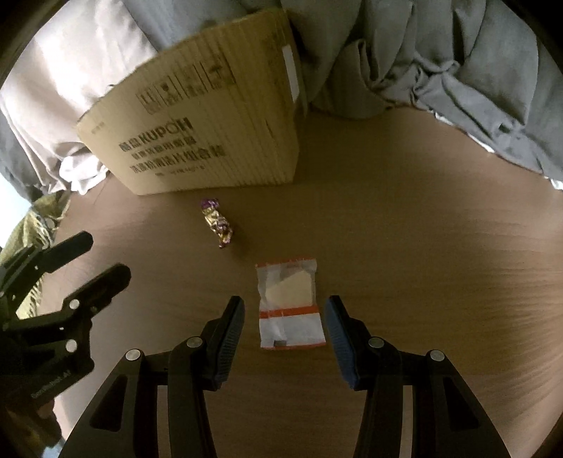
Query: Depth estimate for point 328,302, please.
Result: About 10.7 cm from the camera.
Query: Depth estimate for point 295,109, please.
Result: About 18.0 cm from the camera.
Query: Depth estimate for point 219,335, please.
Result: About 8.2 cm from the camera.
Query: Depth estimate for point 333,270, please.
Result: About 15.1 cm from the camera.
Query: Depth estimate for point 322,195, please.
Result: About 18.3 cm from the camera.
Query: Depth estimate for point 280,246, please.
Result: About 16.8 cm from the camera.
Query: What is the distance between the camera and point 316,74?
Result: Maybe 18.8 cm.
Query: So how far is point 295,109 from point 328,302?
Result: That's roughly 17.5 cm.
